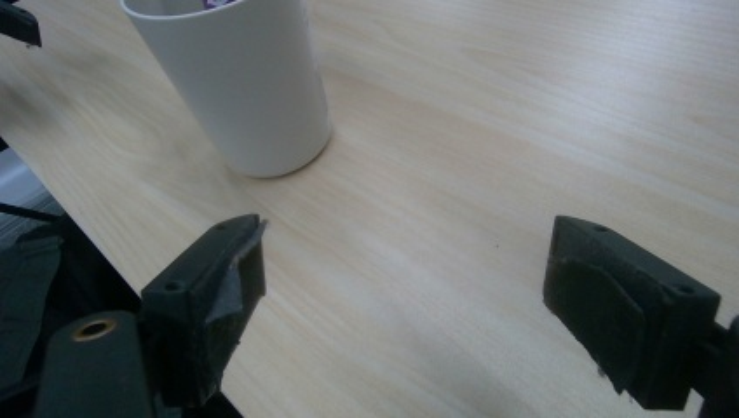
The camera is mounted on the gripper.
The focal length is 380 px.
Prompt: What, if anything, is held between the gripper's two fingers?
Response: Nothing is held; the gripper's fingers are open and empty.

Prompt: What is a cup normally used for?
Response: A cup is normally used for holding drinks.

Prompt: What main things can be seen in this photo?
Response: A white cup with something purple inside, a light wood-grain table, and the dark fingers of a gripper.

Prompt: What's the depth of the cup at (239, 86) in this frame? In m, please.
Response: 0.167 m

